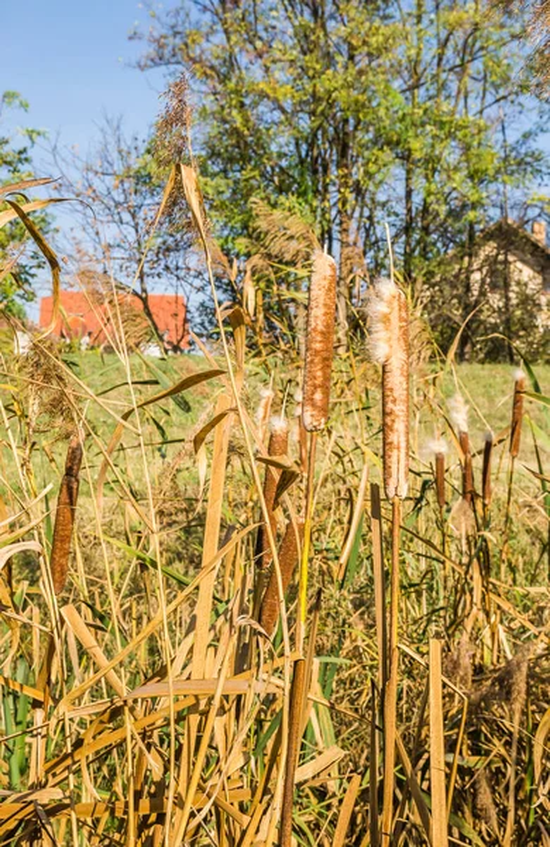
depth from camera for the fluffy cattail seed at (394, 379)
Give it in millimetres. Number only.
1256
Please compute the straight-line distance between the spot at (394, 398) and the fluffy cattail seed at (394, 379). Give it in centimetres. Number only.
1.7
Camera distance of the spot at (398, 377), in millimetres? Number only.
1257
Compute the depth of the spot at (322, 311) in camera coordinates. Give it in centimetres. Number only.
123.2
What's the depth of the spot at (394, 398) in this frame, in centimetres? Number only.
125.6
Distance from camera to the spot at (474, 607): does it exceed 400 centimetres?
no
